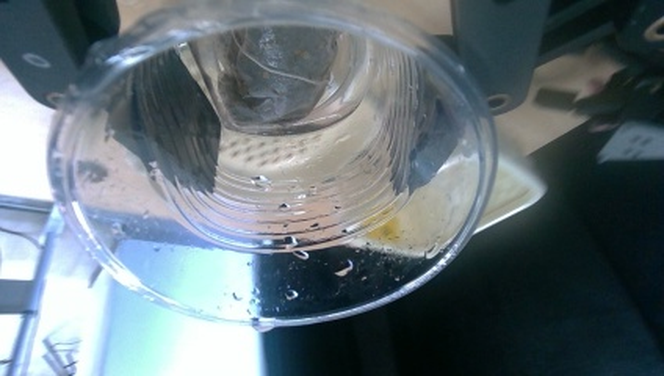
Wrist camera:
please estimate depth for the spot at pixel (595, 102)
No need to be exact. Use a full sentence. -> Along the camera's viewing axis, the spot at pixel (595, 102) is 0.4m out.
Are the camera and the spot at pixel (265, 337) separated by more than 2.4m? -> Nope.
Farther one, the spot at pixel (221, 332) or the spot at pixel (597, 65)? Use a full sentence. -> In this photo, of the spot at pixel (221, 332) and the spot at pixel (597, 65), the more distant one is the spot at pixel (221, 332).
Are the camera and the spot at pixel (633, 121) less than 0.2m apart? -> Nope.
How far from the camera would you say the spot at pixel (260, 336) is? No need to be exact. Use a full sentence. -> As far as I can tell, the spot at pixel (260, 336) is 1.7m from the camera.
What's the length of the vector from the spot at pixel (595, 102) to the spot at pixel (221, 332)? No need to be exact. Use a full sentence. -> The 3D distance between the spot at pixel (595, 102) and the spot at pixel (221, 332) comes to 1.7m.
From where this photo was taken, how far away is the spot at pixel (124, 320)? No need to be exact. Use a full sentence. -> As far as I can tell, the spot at pixel (124, 320) is 1.5m from the camera.
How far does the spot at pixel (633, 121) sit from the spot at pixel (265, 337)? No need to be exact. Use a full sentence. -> Measured in 3D, the distance from the spot at pixel (265, 337) to the spot at pixel (633, 121) is 1.7m.
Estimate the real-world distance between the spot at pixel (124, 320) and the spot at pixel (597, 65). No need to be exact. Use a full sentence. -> The distance of the spot at pixel (124, 320) from the spot at pixel (597, 65) is about 1.8m.
